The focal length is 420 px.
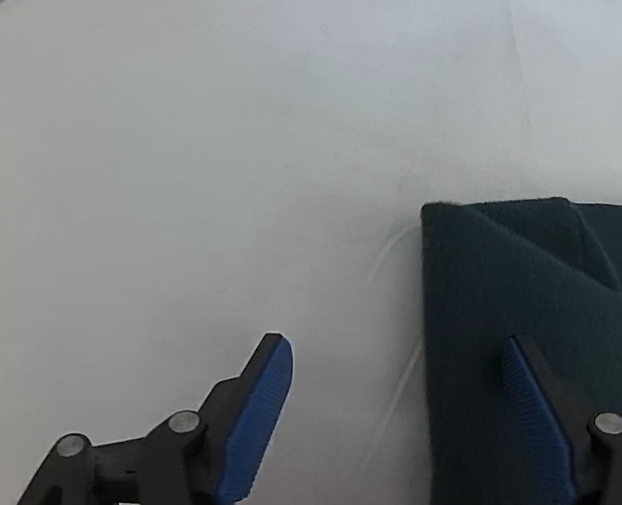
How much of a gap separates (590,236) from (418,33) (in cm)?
19.1

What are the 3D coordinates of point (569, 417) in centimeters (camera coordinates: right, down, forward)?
(5.4, 3.7, 7.3)

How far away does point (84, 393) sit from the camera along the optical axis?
0.138 metres

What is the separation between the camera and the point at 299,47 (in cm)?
24.8

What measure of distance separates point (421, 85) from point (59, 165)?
21.4cm

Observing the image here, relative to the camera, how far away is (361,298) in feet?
0.523

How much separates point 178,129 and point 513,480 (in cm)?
21.6

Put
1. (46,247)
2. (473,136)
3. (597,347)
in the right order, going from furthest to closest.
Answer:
(473,136) → (46,247) → (597,347)

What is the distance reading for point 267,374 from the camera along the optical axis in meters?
0.107

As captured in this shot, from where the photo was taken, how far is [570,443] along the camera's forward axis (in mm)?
65

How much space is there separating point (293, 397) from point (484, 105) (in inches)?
7.58

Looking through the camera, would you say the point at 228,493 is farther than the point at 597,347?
No

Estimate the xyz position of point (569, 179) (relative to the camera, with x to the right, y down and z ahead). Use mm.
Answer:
(138, -39, 193)

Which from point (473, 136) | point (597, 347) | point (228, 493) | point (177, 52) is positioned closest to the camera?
point (228, 493)

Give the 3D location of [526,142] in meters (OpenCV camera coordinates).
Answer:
(0.119, -0.062, 0.206)

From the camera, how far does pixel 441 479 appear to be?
0.117m

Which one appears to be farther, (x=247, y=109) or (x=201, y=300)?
(x=247, y=109)

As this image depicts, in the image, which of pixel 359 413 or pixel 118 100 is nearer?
pixel 359 413

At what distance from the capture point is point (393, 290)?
0.161 m

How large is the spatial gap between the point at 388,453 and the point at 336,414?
0.022 meters

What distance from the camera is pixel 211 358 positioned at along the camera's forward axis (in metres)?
0.147

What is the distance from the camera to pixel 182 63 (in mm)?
242

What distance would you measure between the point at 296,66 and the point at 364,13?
0.292 feet
